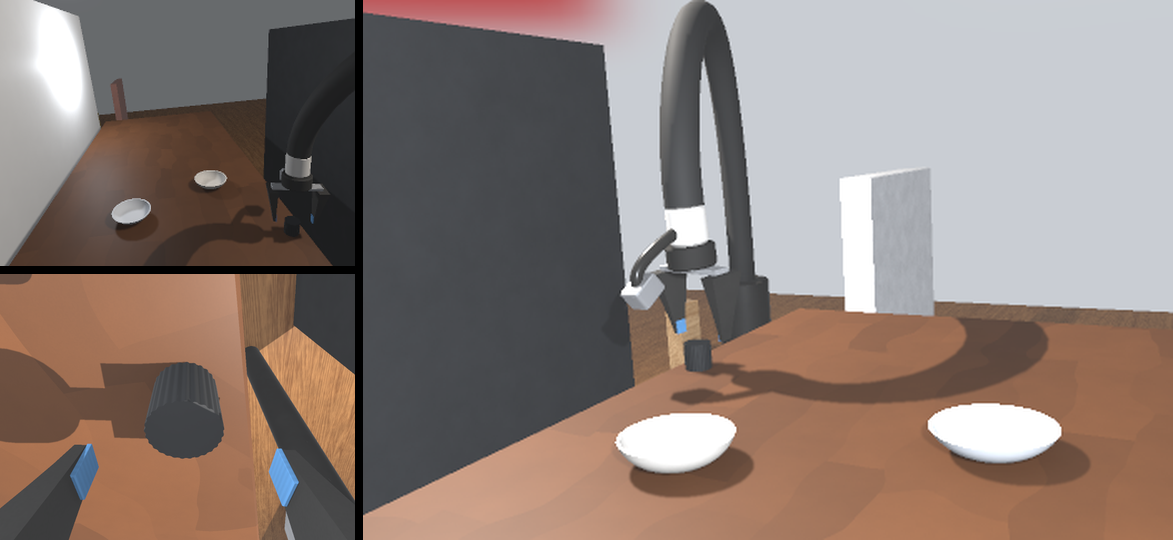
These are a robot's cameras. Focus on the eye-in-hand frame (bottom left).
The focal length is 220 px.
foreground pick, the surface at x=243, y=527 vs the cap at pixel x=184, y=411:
cap at pixel x=184, y=411
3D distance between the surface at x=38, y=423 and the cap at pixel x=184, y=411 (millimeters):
98
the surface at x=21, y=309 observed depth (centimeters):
9
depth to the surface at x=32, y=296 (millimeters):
84
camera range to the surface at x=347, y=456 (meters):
1.38
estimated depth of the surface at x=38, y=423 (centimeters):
13
